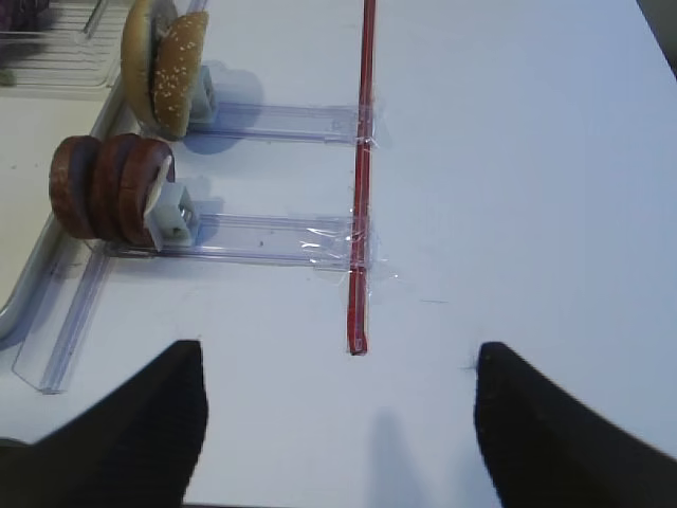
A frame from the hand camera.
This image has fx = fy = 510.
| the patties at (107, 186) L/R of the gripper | Left. |
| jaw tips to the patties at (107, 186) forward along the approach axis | 17.3 cm. |
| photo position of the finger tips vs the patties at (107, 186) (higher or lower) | Lower. |
